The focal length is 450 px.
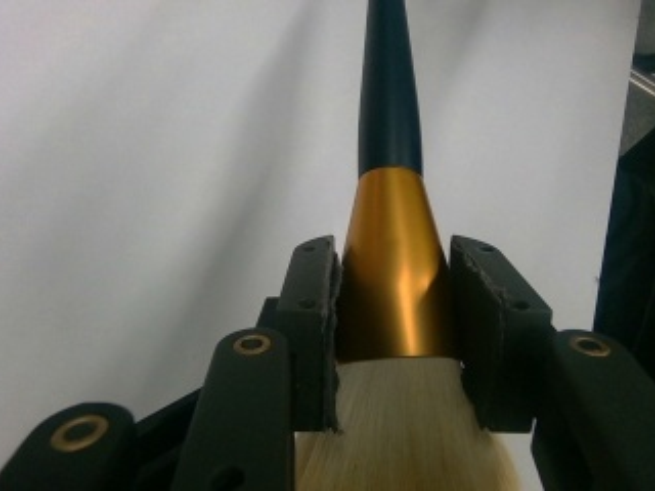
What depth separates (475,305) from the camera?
0.074 metres

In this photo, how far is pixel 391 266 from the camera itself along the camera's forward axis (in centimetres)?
7.8

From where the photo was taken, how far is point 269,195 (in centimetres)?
19.2

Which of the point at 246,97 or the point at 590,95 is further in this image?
the point at 590,95

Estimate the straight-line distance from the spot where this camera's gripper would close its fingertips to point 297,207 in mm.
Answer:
89

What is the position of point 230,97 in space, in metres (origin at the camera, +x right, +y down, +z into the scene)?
(-0.043, -0.066, 0.201)

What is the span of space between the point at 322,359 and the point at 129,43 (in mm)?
187

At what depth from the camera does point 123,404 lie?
159mm

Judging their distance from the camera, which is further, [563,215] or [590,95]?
[590,95]

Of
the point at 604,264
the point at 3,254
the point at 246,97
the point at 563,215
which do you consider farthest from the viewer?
the point at 604,264

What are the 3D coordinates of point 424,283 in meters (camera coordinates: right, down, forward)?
(0.017, 0.007, 0.078)

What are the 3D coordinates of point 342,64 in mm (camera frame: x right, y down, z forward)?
(8, -90, 220)

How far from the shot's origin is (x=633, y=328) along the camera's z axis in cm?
29.9

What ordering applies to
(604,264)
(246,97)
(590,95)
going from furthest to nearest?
(604,264)
(590,95)
(246,97)

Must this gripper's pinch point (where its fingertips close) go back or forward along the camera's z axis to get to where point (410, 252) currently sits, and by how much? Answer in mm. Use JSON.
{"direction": "back", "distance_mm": 33}

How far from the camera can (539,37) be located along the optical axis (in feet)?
0.847

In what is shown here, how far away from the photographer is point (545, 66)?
9.95 inches

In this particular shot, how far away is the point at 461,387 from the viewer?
0.076m

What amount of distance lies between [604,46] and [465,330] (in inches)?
11.20

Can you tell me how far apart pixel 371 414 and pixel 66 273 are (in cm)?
14.2

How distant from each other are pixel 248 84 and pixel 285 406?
18.0 centimetres

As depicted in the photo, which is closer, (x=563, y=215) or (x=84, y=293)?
(x=84, y=293)

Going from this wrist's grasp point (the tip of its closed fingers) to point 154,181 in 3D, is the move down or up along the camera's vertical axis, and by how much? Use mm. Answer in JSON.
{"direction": "up", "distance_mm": 34}

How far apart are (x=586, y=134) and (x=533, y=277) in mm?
100

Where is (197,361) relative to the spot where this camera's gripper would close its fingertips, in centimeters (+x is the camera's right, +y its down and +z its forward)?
(-6.4, 3.5, 5.5)

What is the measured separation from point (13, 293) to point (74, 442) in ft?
0.438

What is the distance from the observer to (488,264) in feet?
0.259
